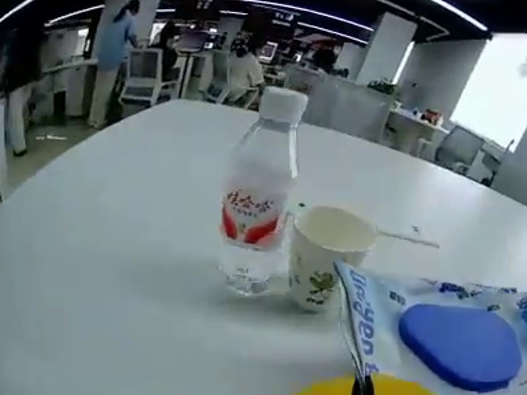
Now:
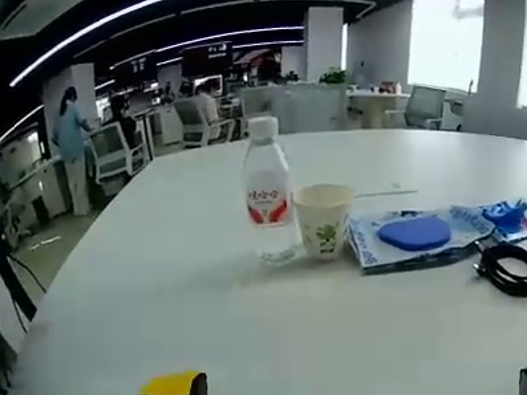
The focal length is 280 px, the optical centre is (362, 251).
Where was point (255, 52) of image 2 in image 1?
[318, 36]
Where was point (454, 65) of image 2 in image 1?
[501, 118]
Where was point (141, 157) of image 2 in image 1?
[169, 93]
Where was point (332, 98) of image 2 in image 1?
[373, 107]
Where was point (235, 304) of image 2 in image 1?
[171, 331]
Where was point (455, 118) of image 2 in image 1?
[484, 171]
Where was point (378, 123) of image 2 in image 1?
[409, 149]
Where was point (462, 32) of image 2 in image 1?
[521, 90]
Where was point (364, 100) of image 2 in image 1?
[402, 120]
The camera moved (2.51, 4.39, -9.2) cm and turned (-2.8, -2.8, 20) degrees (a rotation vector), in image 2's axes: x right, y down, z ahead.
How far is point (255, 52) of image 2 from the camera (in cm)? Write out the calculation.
Same point in image 1: (318, 36)
Lens distortion: too large to triangulate
Depth ≈ 460.5 cm
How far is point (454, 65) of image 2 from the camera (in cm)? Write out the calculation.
Same point in image 1: (501, 118)
Lens distortion: too large to triangulate
Depth ≈ 294.5 cm
